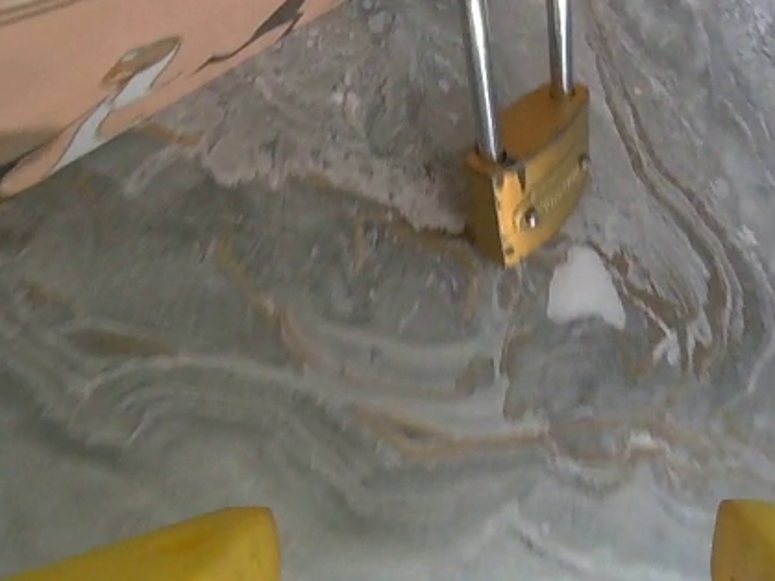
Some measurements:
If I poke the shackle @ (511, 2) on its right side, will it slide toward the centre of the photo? Yes.
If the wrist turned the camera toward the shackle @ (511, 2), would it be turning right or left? Right.
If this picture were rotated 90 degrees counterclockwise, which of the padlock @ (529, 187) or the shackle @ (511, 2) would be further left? The shackle.
